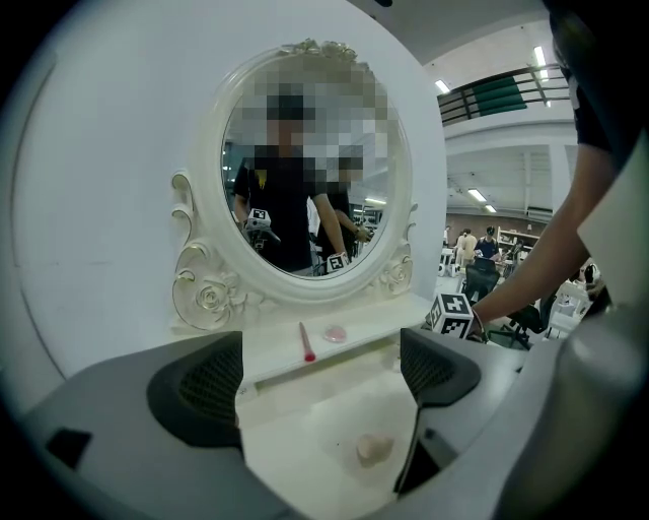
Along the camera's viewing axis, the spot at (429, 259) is 59.9 cm out.
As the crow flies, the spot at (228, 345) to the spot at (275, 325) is 27.8 cm.
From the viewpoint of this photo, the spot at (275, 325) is 33.6 cm away.
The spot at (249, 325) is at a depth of 30.9 cm.
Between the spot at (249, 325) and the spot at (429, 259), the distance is 71.0 cm.
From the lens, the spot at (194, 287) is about 24.1 cm away.
